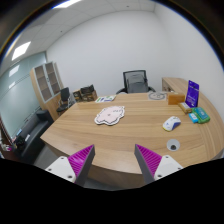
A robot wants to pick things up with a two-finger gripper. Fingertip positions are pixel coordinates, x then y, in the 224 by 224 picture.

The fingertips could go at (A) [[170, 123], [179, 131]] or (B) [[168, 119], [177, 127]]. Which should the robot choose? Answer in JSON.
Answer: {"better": "B", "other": "finger_hits_object"}

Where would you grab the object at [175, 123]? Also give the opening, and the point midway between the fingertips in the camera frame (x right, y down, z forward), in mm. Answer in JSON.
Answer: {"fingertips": [[164, 121], [177, 128]], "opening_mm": 90, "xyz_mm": [307, 68, 378]}

